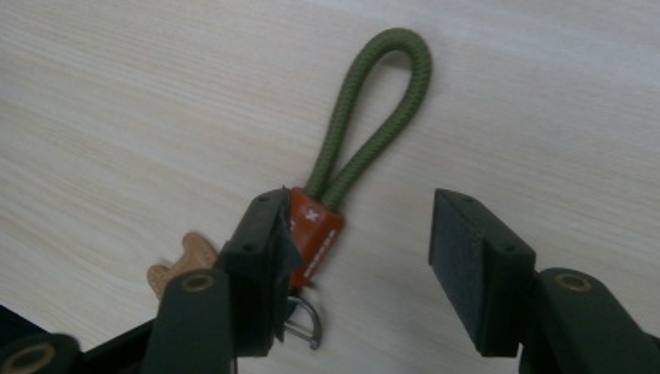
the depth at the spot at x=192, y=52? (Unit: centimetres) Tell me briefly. Close to 15.5 cm.
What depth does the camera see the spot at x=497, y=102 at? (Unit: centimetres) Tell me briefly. 12.8 cm from the camera.
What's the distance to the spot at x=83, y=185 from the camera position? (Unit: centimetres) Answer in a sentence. That's 17.5 cm.
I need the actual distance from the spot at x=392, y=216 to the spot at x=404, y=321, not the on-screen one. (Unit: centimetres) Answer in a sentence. That's roughly 4.2 cm.
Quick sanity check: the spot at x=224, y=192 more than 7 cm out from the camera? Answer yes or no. Yes
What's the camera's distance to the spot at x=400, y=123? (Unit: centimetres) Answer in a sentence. It's 13.1 cm away.
